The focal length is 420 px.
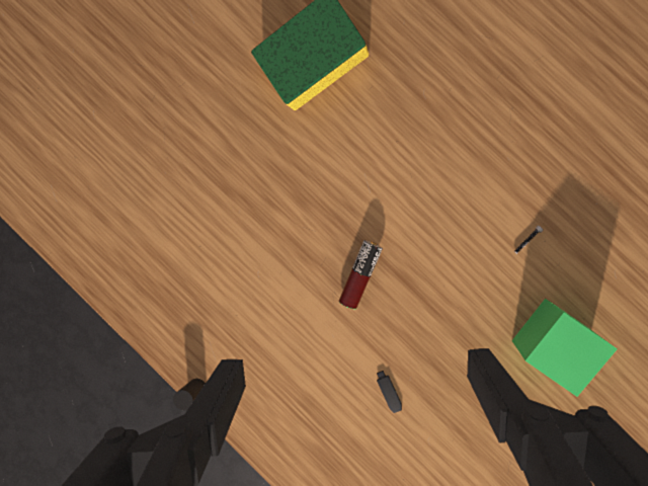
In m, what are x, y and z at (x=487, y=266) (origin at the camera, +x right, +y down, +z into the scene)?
(0.168, 0.025, 0.419)

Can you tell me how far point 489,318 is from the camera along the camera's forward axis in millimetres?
423

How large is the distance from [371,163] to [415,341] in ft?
0.636

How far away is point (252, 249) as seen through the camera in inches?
18.60

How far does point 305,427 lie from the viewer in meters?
0.480

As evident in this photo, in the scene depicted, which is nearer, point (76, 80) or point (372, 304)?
point (372, 304)

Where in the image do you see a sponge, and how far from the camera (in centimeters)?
[310,52], 40.4 centimeters

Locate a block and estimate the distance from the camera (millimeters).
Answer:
(562, 347), 359 millimeters

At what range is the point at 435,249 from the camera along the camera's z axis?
429 millimetres

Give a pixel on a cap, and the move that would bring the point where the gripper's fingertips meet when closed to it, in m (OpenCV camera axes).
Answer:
[187, 394], offset (-0.157, 0.121, 0.326)

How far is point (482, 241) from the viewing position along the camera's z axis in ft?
1.370

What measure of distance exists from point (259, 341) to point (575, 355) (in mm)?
319

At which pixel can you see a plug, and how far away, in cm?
(389,392), 44.9 cm

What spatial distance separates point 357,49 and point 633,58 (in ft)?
0.845

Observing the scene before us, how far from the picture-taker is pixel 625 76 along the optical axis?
375 mm

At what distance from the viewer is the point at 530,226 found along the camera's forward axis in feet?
1.332

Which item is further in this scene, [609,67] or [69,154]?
[69,154]

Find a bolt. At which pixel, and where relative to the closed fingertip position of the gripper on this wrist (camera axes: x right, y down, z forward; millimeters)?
(529, 238), offset (192, -47, 257)

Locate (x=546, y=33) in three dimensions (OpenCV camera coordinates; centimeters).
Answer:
(21.2, -19.9, 38.6)

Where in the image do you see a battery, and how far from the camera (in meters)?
(359,274), 0.427 meters

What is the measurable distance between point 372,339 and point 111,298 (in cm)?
30.8

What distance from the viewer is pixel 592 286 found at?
0.398 m

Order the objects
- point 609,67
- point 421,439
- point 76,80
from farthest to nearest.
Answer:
point 76,80 > point 421,439 > point 609,67
